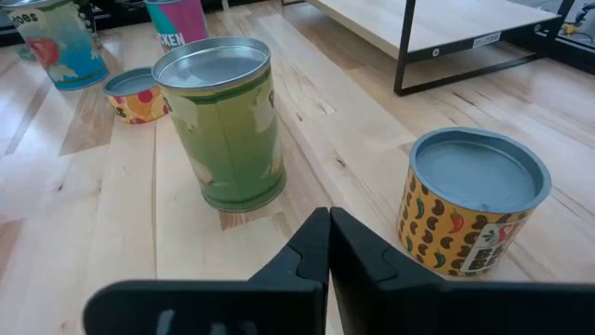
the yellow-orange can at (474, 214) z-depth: 13.5cm
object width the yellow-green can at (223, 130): 6.1cm
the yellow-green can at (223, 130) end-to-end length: 11.7cm
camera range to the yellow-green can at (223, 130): 17.0cm
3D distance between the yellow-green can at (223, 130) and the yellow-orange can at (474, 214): 13.4cm
